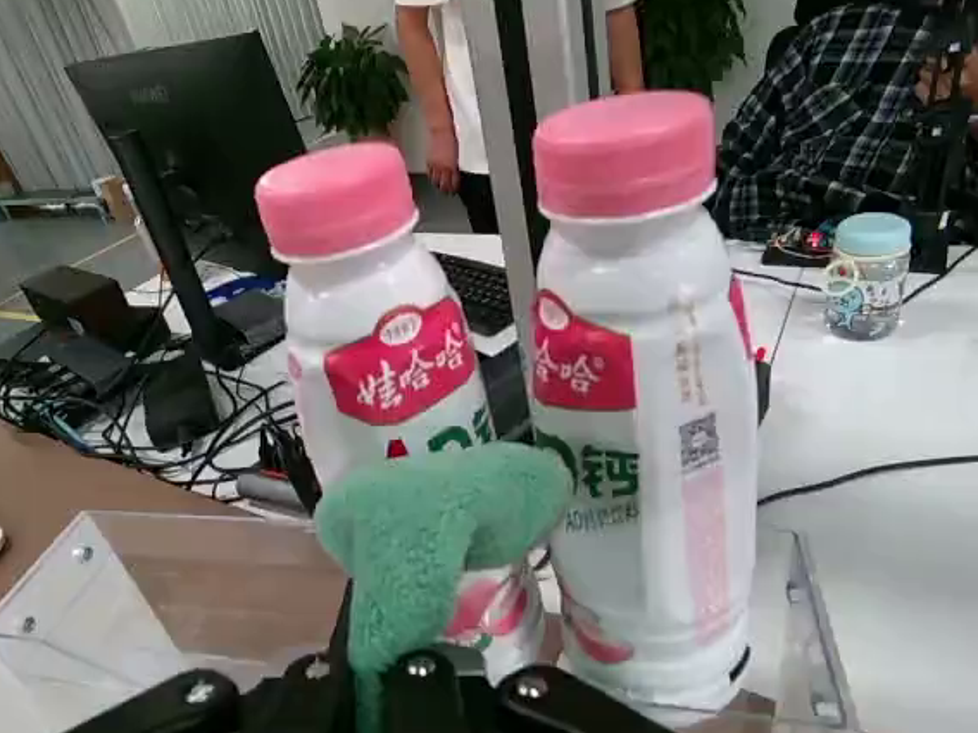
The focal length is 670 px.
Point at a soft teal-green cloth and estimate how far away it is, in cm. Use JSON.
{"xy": [413, 521], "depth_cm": 13.4}
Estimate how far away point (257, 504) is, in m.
0.68
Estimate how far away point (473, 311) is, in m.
0.91
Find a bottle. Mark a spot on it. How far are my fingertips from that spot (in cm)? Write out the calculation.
Where the fingertips would meet: at (391, 607), depth ~ 15.6 cm
Bottle: at (642, 363), depth ~ 15.4 cm
Forward = object depth - fingertip depth = 15.4 - 15.6 = -0.2 cm
Right of the fingertips ~ 5.8 cm
Down from the fingertips ~ -5.7 cm
Distance = sqrt(forward**2 + right**2 + down**2) = sqrt((-0.2)**2 + 5.8**2 + (-5.7)**2) = 8.1 cm
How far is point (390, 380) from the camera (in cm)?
17.7
